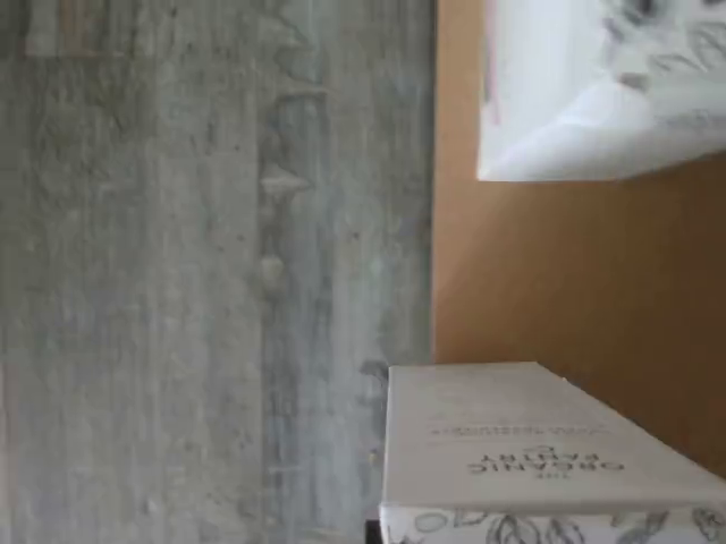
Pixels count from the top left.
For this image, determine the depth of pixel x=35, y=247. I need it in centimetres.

38.1 centimeters

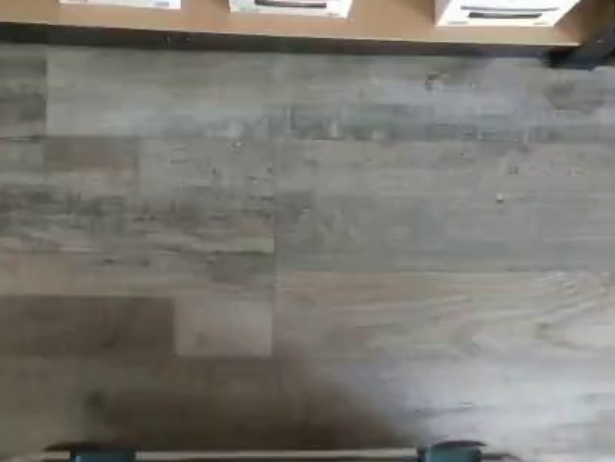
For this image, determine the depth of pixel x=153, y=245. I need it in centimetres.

94.6 centimeters

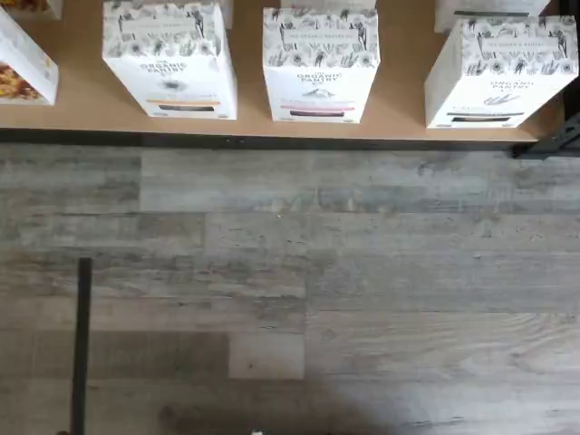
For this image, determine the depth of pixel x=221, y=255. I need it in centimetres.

79.3 centimeters

